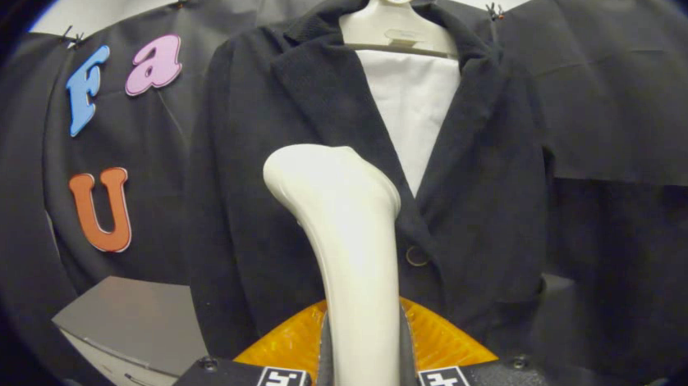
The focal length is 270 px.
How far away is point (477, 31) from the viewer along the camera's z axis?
696mm

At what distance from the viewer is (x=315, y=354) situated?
0.080 metres

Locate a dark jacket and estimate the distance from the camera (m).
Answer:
[299, 110], 0.212 m

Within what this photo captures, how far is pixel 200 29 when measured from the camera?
0.569 meters

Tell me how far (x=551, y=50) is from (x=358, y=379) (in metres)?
0.937

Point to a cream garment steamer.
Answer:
(350, 241)

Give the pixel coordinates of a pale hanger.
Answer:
[395,28]

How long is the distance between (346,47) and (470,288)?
0.973ft

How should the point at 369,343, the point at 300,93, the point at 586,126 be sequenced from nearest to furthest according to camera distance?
the point at 369,343 → the point at 300,93 → the point at 586,126

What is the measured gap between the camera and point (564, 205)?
0.612 metres

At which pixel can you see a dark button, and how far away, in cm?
(415, 256), 21.4 cm

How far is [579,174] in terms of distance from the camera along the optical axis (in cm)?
51.4

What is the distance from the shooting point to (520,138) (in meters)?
0.235

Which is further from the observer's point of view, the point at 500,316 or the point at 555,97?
the point at 555,97

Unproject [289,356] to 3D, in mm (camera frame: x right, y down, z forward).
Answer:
(-21, 66, 78)

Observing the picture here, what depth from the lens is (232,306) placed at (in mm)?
217

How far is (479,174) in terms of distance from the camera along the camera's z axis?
0.231 m

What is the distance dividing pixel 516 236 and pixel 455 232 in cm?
8.0

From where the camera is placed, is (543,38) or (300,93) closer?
(300,93)

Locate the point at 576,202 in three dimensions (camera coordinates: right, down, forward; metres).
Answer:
(0.671, 0.022, 0.566)

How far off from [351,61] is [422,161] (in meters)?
0.124
